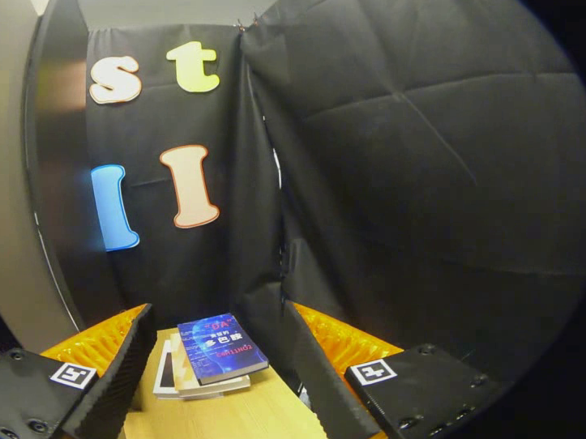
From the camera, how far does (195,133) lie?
0.769 m

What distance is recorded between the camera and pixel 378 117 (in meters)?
0.508

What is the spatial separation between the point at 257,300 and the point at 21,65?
1.019 metres

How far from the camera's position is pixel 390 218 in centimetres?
56.2

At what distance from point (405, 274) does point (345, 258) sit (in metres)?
0.192

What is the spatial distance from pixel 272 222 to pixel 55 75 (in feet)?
2.552

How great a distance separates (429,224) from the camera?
483 mm

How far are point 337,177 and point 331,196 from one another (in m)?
0.065

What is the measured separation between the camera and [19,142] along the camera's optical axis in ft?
0.516

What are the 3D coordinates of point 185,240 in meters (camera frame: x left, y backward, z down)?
(0.344, -0.790, 0.084)

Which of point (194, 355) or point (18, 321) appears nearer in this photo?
point (18, 321)

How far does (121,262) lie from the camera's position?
670 millimetres

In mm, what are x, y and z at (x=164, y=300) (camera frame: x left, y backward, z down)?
(414, -773, 324)

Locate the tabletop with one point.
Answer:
(224, 428)

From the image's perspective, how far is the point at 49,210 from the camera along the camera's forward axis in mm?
219

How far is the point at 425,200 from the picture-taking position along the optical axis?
48.0 cm

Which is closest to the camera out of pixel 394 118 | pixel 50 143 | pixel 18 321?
pixel 18 321

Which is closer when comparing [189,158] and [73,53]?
[73,53]
